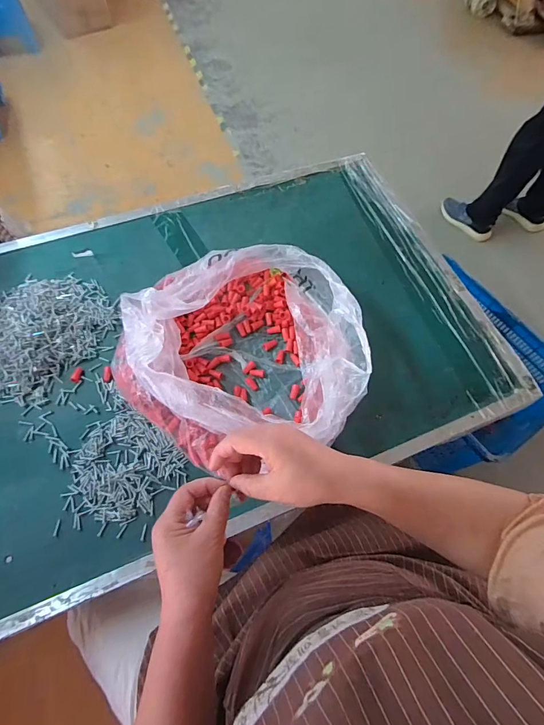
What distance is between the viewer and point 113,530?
0.503m

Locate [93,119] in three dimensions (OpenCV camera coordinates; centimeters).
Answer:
(-95.2, -129.7, 203.1)

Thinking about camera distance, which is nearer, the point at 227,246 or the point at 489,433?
the point at 227,246

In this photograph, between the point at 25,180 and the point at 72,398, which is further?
the point at 25,180

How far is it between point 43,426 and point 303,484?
0.415 meters

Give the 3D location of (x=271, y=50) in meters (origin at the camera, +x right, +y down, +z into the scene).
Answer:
(-0.002, -1.860, 2.265)

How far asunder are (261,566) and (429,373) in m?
0.387

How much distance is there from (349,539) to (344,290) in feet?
1.179

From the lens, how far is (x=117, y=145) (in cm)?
195.3

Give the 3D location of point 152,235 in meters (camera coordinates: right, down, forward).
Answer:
(-0.225, -0.239, 0.716)

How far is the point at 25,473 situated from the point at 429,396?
0.603 m

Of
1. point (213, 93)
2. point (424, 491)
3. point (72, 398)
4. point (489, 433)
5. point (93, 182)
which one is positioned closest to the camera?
point (424, 491)

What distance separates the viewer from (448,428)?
1.932 feet

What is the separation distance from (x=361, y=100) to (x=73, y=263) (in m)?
2.369

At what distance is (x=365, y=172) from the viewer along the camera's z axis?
0.807 metres

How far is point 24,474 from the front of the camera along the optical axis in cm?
52.1

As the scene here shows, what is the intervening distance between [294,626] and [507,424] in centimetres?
123.5

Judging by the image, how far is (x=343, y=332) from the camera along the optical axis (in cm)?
59.0

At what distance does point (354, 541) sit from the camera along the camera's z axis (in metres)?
0.537

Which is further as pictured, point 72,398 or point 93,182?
point 93,182

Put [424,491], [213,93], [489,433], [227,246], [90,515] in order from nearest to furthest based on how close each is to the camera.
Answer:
[424,491], [90,515], [227,246], [489,433], [213,93]

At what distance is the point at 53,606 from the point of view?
469mm

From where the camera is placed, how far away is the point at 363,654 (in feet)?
0.810
